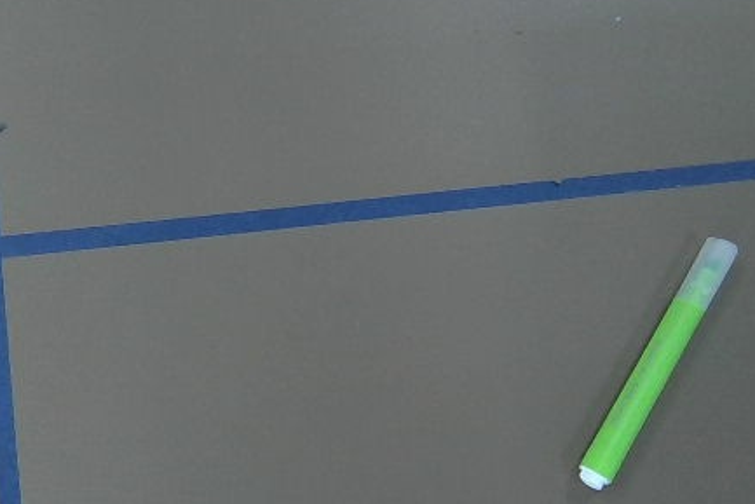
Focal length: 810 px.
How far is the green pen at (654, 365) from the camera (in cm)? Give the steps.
Physical size ≈ 13.4 cm
Opposite edges: (589, 485), (722, 242)
Apparent size = sqrt((722 - 589)^2 + (485 - 242)^2) = 277 px
Distance = focal length * physical size / apparent size = 810 * 13.4 / 277 = 39.2 cm
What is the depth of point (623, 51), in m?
0.407
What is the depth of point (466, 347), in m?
0.386
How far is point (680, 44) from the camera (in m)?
0.410
